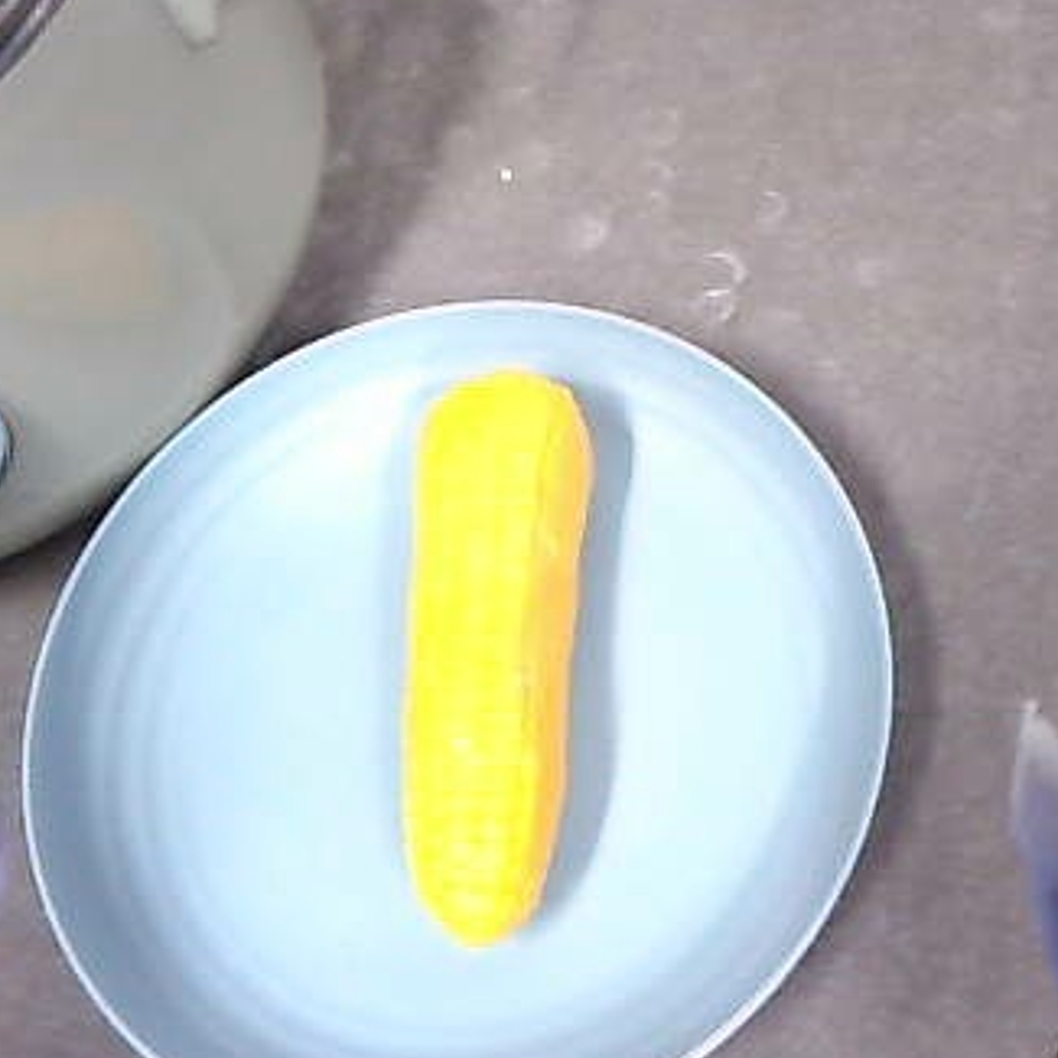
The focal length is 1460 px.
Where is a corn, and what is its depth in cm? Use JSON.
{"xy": [496, 652], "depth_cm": 31.1}
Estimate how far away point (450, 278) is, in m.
0.41
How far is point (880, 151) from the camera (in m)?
0.40
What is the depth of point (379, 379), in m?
0.38
